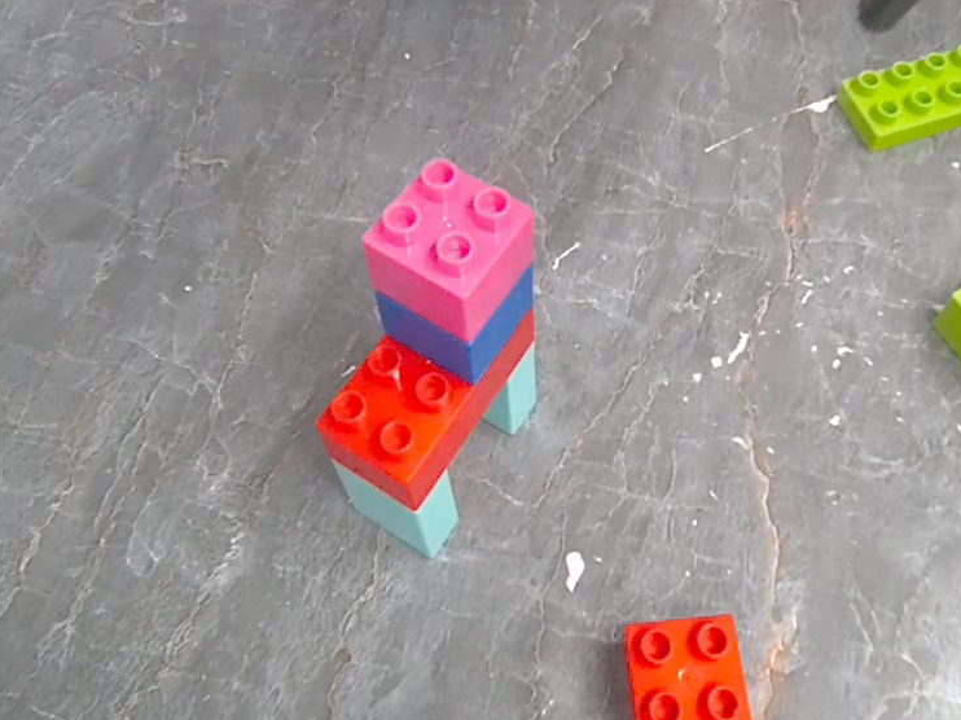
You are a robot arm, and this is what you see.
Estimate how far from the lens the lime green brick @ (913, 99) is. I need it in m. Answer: Approx. 0.359 m
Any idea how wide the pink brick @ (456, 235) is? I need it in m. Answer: Approx. 0.036 m
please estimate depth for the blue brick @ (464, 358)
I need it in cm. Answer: Approx. 23.1 cm
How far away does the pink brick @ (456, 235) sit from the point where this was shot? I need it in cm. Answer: Approx. 21.3 cm
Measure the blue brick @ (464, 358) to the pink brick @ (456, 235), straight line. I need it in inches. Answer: Approx. 1.3 in
